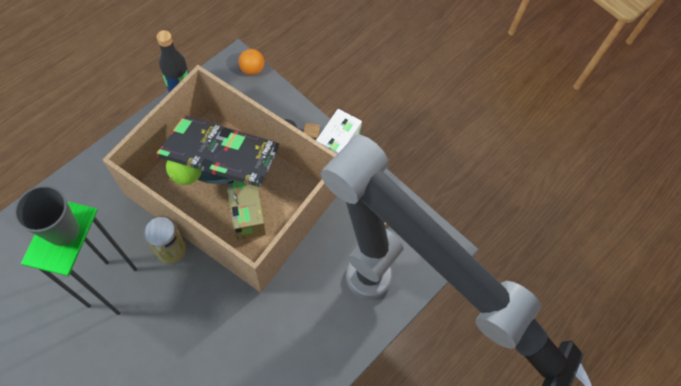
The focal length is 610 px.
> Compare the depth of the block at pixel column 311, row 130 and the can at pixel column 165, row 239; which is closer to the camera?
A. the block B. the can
B.
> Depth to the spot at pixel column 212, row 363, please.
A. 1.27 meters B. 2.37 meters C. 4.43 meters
A.
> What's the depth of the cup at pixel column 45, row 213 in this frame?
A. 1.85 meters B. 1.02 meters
B.
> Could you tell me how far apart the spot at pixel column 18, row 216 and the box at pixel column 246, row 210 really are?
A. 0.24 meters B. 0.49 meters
B.
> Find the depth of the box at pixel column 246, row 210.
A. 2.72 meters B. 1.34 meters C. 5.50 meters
B.
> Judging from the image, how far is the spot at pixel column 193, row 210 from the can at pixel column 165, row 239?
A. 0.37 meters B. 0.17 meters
B.
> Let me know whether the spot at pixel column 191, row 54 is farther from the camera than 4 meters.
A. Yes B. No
B.
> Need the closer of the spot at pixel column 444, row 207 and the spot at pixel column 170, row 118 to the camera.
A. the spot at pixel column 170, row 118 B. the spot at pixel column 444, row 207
A.
